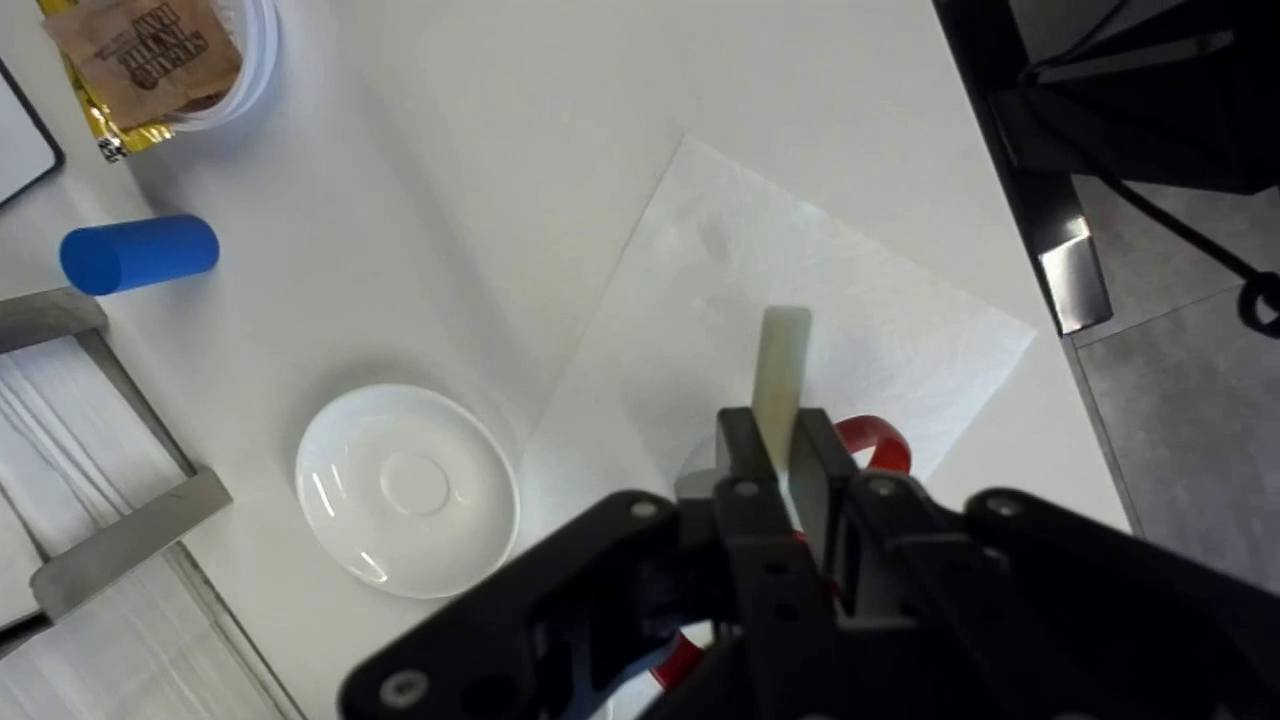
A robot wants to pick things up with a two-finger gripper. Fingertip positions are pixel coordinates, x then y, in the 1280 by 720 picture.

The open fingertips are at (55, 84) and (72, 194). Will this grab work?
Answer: No

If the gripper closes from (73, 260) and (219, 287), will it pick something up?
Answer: Yes

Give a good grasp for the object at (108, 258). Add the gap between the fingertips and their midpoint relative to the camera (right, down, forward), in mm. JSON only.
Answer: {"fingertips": [[124, 198], [163, 305]], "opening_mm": 50, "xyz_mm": [-233, -52, 342]}

